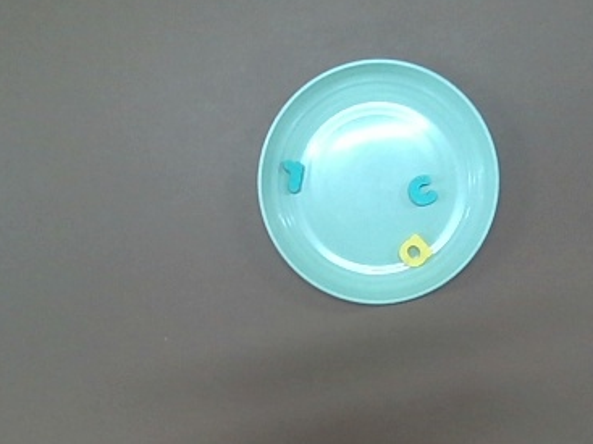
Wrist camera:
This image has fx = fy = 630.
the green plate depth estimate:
53.0 centimeters
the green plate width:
19.6 centimeters
